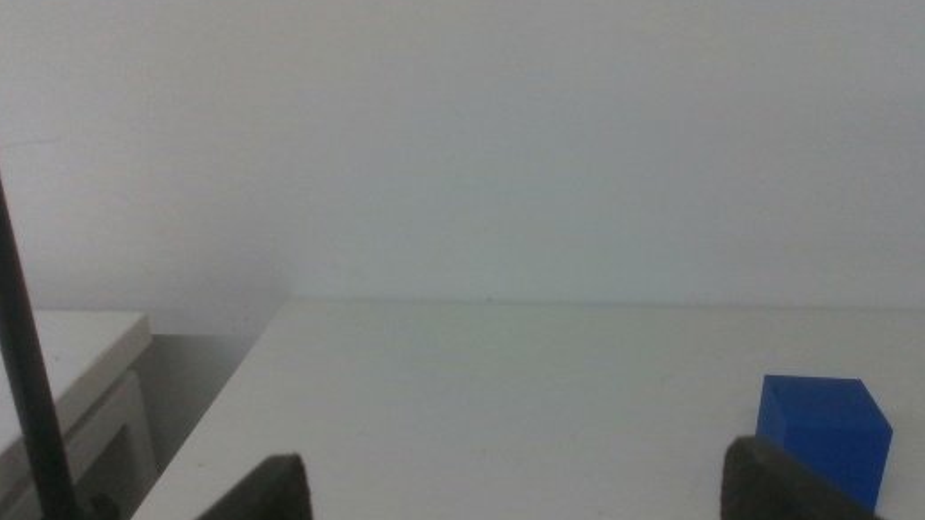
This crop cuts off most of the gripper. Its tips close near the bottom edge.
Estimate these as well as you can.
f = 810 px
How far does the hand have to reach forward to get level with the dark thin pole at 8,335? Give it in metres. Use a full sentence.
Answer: In the pointing direction, the distance still to close between the jaws and the dark thin pole at 8,335 is 0.314 m.
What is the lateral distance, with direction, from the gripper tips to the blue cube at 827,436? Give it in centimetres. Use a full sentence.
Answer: Seen from the wrist camera, the blue cube at 827,436 is offset from the fingertips by 15.4 cm to the right.
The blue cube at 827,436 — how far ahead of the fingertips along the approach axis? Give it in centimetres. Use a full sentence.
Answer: In the pointing direction, the distance still to close between the jaws and the blue cube at 827,436 is 23.4 cm.
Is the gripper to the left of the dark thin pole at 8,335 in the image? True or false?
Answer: False.
